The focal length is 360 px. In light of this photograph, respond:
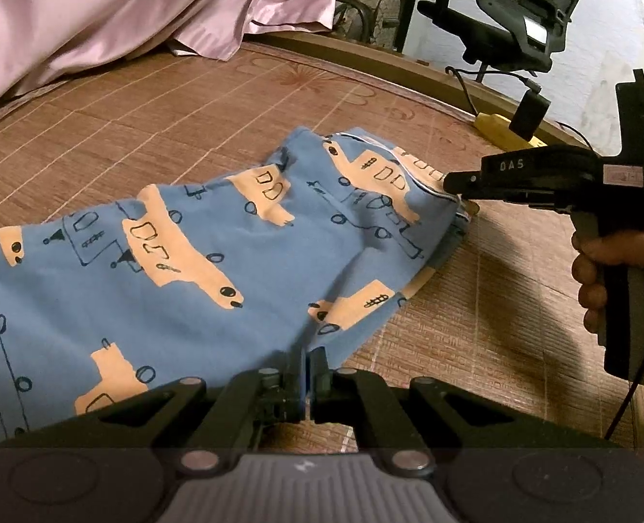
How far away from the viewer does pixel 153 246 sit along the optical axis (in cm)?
18.0

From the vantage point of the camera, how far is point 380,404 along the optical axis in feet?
0.259

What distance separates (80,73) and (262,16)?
317 mm

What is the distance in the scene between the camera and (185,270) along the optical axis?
0.590 ft

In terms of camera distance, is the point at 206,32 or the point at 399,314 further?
the point at 206,32

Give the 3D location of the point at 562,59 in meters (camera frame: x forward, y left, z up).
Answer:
(1.295, -1.233, 1.018)

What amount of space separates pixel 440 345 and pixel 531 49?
1.168m

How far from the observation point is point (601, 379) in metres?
0.199

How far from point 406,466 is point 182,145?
11.42 inches

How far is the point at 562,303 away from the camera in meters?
0.247

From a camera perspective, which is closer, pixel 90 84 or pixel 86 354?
pixel 86 354

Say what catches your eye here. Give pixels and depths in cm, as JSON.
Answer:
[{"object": "woven bed mat", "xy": [167, 112], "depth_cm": 31.0}, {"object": "blue pants", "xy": [186, 272], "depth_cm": 17.9}]

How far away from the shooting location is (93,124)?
10.85 inches

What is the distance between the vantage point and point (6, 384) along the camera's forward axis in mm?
111

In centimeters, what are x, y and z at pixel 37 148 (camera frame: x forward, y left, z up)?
(23.8, 25.7, 10.5)

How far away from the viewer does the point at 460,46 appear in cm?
147.0

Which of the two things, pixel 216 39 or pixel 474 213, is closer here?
pixel 474 213

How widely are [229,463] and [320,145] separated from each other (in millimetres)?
250
